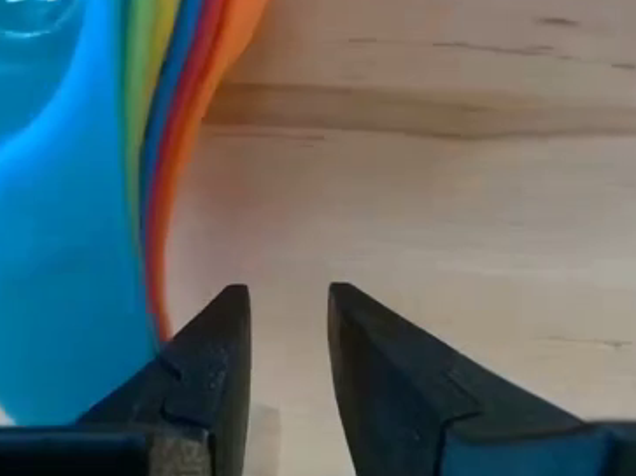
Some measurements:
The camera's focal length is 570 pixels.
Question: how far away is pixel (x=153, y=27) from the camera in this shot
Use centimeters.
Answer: About 6.4 cm

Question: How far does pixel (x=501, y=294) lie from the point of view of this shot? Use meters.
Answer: About 0.147 m

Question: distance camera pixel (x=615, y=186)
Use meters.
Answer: About 0.133 m

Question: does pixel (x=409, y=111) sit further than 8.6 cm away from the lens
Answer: Yes

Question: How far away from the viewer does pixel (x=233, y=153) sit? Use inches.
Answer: About 5.4 in

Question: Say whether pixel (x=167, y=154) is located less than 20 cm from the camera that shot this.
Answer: Yes

